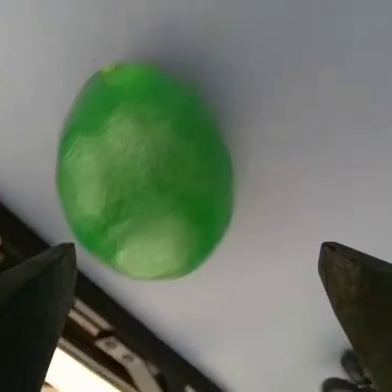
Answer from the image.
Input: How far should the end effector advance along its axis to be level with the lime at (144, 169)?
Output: Roughly 11 mm
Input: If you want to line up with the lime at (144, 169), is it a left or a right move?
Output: Left
